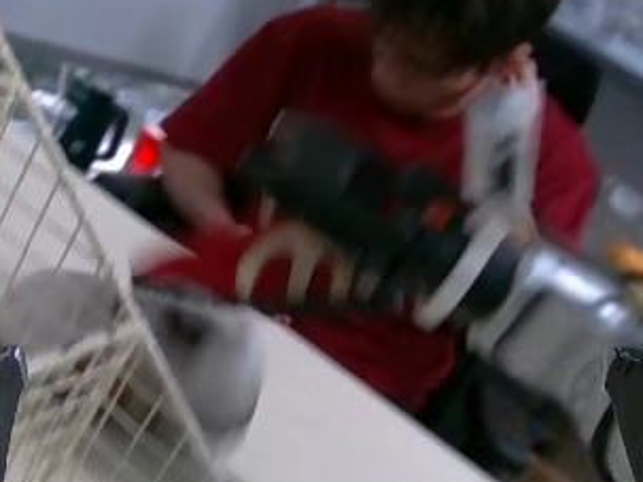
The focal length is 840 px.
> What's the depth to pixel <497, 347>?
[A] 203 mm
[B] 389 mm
B
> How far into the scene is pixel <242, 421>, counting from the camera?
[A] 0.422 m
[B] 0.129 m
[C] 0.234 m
A
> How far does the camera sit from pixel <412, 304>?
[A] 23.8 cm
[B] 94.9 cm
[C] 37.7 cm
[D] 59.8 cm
C
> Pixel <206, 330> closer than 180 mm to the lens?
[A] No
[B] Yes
A
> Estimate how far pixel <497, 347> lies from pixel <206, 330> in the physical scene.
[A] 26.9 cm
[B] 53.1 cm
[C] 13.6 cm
C
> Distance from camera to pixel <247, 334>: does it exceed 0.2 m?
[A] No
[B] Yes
B
